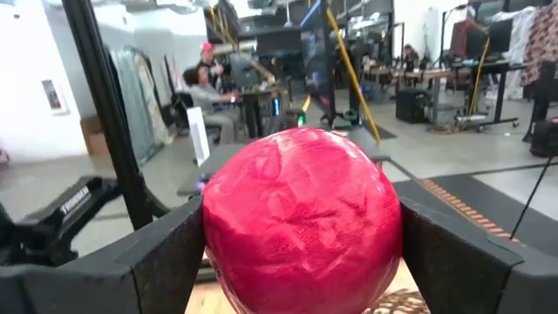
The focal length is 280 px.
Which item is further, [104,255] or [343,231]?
[343,231]

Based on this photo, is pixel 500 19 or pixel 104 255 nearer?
pixel 104 255

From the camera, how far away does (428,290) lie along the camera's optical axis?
0.277 feet

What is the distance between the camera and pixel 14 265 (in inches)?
22.03

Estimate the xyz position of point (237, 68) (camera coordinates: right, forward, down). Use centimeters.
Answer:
(-53.8, 386.8, -124.0)

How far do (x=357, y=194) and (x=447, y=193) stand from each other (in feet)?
9.742

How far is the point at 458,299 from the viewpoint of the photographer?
0.239 feet

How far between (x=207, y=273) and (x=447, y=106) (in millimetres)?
5178

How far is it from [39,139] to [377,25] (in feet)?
21.125

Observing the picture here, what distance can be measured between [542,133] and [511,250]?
4154mm

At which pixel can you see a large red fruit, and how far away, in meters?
(301, 217), 0.083 meters

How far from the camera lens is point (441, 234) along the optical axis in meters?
0.078

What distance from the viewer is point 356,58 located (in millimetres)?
1167

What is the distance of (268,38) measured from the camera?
4.704 metres

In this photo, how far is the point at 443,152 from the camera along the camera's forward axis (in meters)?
3.556

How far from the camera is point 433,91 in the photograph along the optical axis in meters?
4.730

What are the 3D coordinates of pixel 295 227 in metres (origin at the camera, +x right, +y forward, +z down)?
(0.005, 0.082, 0.020)

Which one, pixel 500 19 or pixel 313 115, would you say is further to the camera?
pixel 500 19
